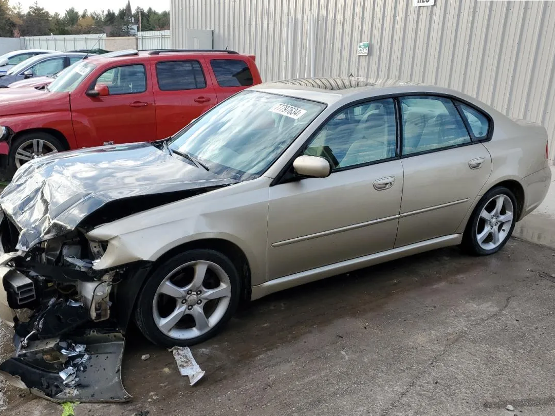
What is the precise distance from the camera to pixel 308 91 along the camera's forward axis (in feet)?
14.3

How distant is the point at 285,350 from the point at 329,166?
131cm

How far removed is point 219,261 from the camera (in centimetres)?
342

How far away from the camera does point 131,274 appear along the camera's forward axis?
313cm

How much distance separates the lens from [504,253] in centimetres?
533

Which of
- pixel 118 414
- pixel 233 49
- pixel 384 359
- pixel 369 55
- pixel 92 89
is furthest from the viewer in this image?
pixel 233 49

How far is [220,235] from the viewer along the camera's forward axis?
11.1 feet

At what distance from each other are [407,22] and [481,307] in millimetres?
7949

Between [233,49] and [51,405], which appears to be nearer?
[51,405]

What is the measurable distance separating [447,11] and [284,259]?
808 centimetres

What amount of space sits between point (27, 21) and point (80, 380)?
3300 inches

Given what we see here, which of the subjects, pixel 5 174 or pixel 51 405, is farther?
pixel 5 174

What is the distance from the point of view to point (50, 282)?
10.3 feet

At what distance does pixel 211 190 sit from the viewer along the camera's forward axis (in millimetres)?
3462

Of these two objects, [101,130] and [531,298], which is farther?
[101,130]

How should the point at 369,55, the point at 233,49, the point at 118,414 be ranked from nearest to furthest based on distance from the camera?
the point at 118,414 < the point at 369,55 < the point at 233,49

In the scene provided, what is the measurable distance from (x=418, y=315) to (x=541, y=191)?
227 cm

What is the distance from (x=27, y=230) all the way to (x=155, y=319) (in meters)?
0.99

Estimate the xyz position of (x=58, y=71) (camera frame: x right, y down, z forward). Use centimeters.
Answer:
(-593, -370, 1393)

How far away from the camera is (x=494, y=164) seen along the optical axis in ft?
15.6

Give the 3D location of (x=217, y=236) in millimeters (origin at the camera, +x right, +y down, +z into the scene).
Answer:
(-396, 187, 3367)

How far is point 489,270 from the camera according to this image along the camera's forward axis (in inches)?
194

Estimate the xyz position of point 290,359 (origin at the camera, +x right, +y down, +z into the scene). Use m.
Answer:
(0.09, 1.01, 3.41)
